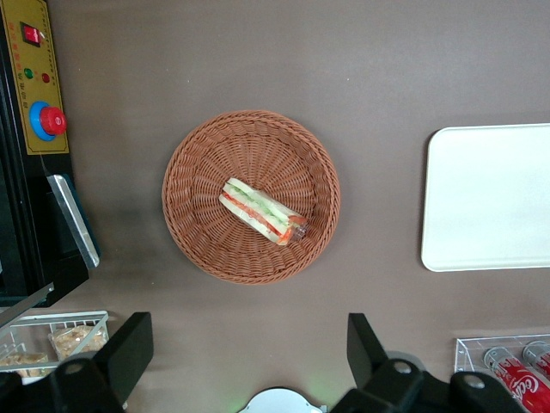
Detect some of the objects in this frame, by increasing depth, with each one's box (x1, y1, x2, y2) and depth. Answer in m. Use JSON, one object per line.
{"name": "wrapped sandwich", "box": [219, 178, 306, 245], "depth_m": 0.494}
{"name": "black toaster oven", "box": [0, 0, 99, 307], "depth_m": 0.502}
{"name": "brown wicker basket", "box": [162, 111, 340, 284], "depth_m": 0.568}
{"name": "red soda can", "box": [484, 348, 550, 413], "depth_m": 0.588}
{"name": "white tray", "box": [422, 124, 550, 271], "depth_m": 0.602}
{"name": "packaged bread", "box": [48, 325, 107, 361], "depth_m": 0.640}
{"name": "packaged bread", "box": [0, 352, 48, 378], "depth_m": 0.646}
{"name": "white wire basket", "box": [0, 311, 108, 384], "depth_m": 0.671}

